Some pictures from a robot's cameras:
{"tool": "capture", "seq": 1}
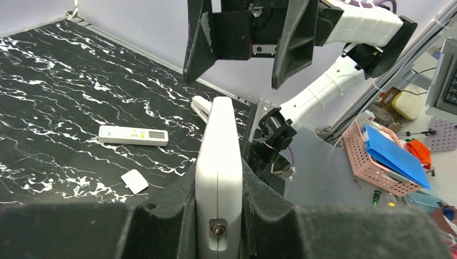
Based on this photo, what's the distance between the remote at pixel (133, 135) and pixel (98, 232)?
52.4 centimeters.

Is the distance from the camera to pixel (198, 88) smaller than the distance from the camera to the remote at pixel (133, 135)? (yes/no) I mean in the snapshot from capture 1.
No.

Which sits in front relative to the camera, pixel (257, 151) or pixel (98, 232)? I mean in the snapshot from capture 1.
Pixel (98, 232).

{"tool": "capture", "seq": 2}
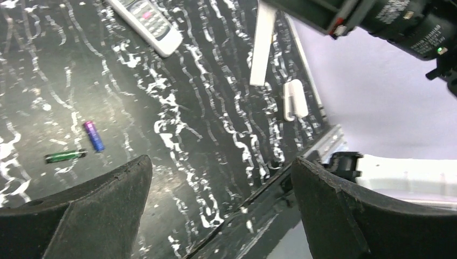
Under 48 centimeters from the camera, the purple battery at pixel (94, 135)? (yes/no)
Yes.

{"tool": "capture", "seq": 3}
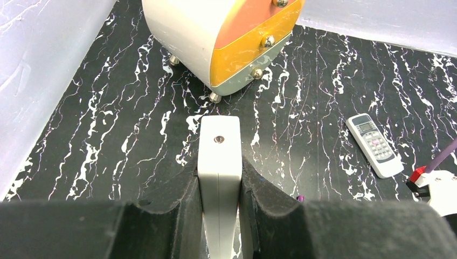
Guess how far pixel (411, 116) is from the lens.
52.3 centimeters.

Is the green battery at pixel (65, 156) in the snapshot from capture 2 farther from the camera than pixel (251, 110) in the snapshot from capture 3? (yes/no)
No.

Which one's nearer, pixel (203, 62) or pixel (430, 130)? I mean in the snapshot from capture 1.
Pixel (203, 62).

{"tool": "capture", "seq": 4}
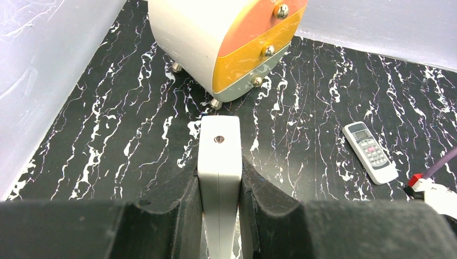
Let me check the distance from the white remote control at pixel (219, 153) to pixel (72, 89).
48.2 centimeters.

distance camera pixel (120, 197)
38.7 centimeters.

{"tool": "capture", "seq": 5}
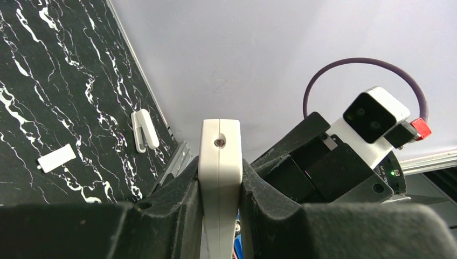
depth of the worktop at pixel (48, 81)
38.8 centimeters.

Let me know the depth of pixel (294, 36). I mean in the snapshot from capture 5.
66.1 centimeters.

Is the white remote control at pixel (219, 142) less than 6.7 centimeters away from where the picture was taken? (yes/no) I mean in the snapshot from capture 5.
No.

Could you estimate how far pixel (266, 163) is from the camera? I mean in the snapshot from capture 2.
53.6 centimeters.

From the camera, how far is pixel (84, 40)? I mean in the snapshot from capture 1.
73.9 centimeters.

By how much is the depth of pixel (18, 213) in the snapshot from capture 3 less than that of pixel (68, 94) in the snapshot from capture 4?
43.0 centimeters.

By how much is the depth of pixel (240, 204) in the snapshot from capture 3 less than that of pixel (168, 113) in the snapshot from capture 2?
27.2 centimeters.

